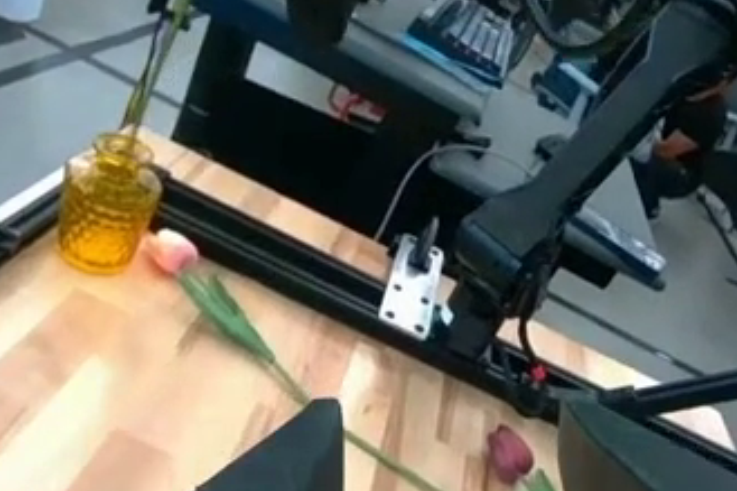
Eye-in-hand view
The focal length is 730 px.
Depth reading at the yellow vase? Answer in centimetres. No need to be exact. Answer in a sentence.

The yellow vase has a depth from the camera of 54 centimetres.

Edge to edge, how wide is the yellow vase? Answer in centimetres. No need to be exact. Answer in a sentence.

The width across the yellow vase works out to 7 centimetres.

What length does the yellow vase have? Answer in centimetres. No need to be exact. Answer in a sentence.

The maximum extent of the yellow vase is roughly 11 centimetres.

What's the depth of the pink tulip @ (x=171, y=249) in this frame? Answer in centimetres. No need to be exact. Answer in a sentence.

The photo places the pink tulip @ (x=171, y=249) at a depth of 61 centimetres.

